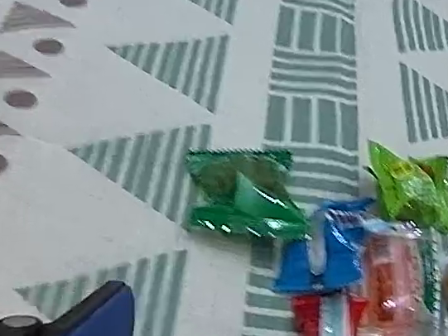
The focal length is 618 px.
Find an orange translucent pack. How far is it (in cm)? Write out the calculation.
Pixel: (391, 283)
Edges: (361, 286), (423, 286)
Span in pixels = 423 − 361 = 62 px
Real span ≈ 2.9 cm
Distance = focal length × real span / span in pixels = 618 × 2.9 / 62 = 28.9 cm
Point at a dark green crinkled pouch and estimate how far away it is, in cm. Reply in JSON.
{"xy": [244, 193], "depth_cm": 27.7}
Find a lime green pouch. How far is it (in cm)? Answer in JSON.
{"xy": [414, 189], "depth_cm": 30.8}
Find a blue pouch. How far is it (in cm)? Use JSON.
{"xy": [327, 254], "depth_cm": 27.4}
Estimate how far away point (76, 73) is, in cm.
33.8
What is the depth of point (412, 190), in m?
0.31
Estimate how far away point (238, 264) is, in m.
0.28
